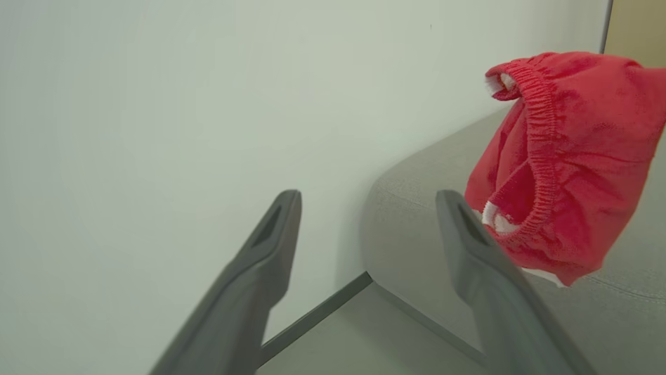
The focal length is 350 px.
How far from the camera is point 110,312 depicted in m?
0.533

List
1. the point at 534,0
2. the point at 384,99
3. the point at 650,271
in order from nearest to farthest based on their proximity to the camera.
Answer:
the point at 650,271, the point at 384,99, the point at 534,0

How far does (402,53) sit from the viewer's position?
697 millimetres

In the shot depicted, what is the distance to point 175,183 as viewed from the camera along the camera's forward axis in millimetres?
524

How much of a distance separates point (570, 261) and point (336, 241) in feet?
1.869

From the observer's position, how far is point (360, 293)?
0.886 meters

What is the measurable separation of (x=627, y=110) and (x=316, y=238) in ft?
2.009

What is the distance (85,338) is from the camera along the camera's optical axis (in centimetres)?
52.4

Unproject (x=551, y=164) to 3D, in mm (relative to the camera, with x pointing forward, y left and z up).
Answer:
(215, -146, 15)

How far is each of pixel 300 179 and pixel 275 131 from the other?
0.110 metres

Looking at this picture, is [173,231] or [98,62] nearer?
[98,62]

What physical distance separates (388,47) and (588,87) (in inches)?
20.74

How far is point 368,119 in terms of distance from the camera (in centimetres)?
71.1

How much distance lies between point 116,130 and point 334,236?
45.3cm

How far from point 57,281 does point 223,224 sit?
21.5 centimetres

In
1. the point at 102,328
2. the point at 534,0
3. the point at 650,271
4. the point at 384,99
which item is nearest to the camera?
the point at 650,271

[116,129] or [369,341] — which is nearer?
[116,129]

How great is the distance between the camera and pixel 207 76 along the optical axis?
1.617 feet

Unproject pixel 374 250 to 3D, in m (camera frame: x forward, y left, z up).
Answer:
(0.703, -0.085, -0.127)

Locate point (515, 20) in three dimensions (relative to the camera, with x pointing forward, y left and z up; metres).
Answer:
(0.943, -0.553, 0.505)

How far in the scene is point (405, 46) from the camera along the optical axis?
0.694m

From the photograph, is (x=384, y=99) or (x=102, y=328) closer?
(x=102, y=328)

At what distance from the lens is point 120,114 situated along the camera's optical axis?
0.450 m
